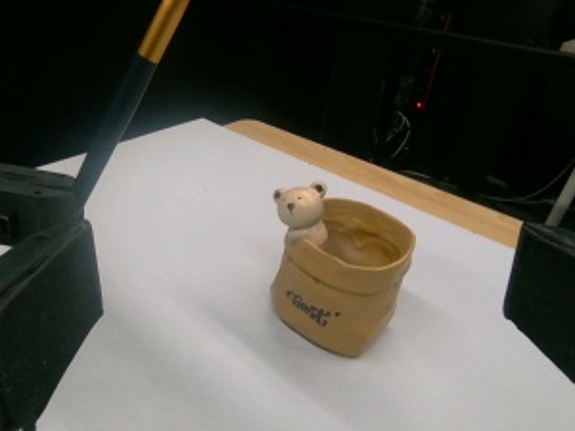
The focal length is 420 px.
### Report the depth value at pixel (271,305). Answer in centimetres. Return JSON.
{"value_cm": 30.6}

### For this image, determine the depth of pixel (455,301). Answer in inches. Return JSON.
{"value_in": 12.9}

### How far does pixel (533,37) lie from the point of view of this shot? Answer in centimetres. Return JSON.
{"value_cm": 137.5}

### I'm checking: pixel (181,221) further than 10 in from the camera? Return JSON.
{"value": true}

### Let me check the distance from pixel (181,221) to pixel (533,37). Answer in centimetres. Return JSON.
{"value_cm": 144.8}

